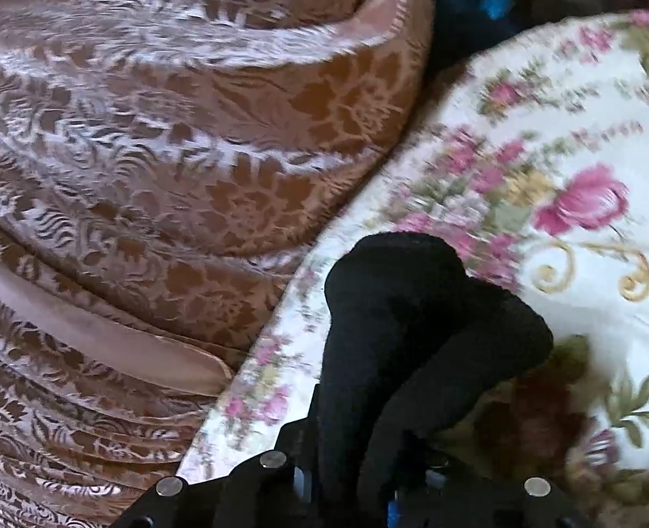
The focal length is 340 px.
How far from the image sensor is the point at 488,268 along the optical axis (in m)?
0.214

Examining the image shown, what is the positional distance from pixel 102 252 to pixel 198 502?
0.543 metres

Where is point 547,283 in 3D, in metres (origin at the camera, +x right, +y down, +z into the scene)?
(0.122, 0.008, 0.157)

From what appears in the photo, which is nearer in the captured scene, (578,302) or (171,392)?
(578,302)

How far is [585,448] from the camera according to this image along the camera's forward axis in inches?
3.47

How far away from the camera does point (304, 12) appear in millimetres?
444

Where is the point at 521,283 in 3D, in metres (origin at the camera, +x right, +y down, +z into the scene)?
(0.117, 0.009, 0.178)

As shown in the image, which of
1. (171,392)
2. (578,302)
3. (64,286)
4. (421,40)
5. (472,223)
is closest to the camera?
(578,302)

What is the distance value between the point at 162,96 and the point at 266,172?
0.661ft

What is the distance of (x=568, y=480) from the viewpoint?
0.086m

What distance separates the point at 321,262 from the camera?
0.513m

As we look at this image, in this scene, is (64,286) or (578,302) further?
(64,286)

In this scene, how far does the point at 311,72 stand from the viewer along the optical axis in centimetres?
37.2

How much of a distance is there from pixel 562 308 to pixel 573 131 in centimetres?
15.9

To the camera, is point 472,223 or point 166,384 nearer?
point 472,223

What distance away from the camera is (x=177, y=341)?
0.521 meters

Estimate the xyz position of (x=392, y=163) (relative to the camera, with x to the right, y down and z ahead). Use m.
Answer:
(0.104, -0.159, 0.507)

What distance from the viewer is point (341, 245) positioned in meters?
0.488

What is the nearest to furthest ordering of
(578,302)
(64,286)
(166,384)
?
(578,302) → (64,286) → (166,384)

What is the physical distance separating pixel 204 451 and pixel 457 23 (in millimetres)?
842

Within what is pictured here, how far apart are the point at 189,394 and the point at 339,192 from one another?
1.577 feet

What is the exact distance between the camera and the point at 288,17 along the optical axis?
1.462ft

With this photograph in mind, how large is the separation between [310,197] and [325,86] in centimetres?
19.3
